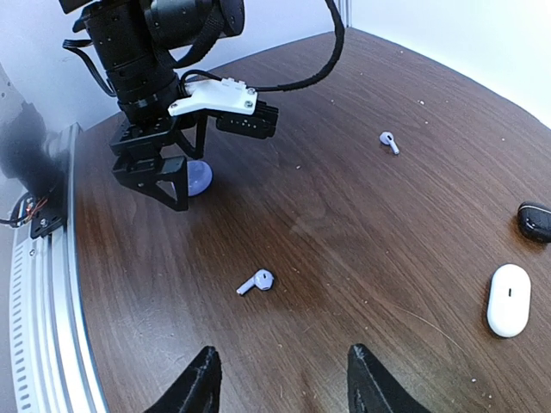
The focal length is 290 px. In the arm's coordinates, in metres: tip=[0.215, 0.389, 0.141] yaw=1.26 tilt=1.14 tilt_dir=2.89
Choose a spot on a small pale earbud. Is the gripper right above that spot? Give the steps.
Small pale earbud: pixel (263, 279)
Spot straight below the gripper: (306, 390)
Error right in the image ~ -0.032 m
Error up in the image ~ 0.094 m
Image right, in the arm's axes = (cos(yaw), sin(yaw)) = (cos(1.26), sin(1.26)) = (0.306, 0.952)
Image up, in the arm's axes = (-sin(yaw), cos(yaw)) = (-0.952, 0.306)
Move = error right * image right + error up * image up = -0.032 * (0.306, 0.952) + 0.094 * (-0.952, 0.306) = (-0.099, -0.002) m
New position = tip + move = (0.215, 0.389) + (-0.099, -0.002) = (0.116, 0.387) m
Length of the move = sqrt((-0.099)**2 + (-0.002)**2) = 0.099 m
Lined up (within 0.02 m)? 0.099 >= 0.02, so no
